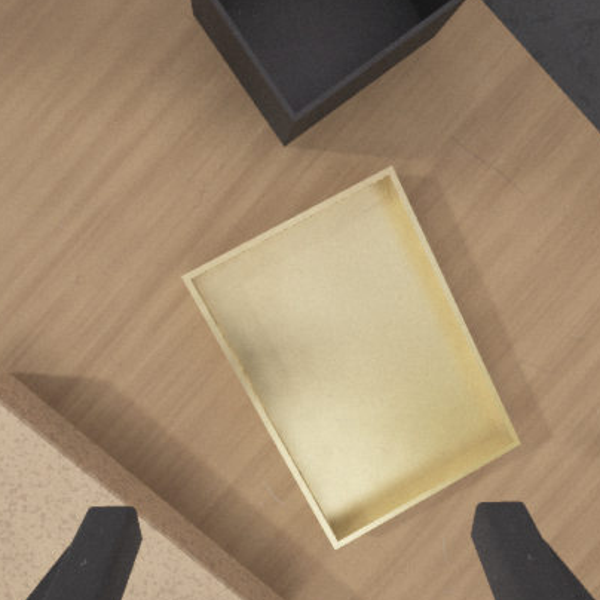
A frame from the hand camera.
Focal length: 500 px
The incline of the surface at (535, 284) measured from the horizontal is 0°.
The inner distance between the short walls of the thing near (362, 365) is 107 millimetres.
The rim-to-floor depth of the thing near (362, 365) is 10 millimetres.
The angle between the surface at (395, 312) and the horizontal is 0°.
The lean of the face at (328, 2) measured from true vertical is 90°.
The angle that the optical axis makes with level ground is 82°.
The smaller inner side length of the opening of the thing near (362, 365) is 75 millimetres.
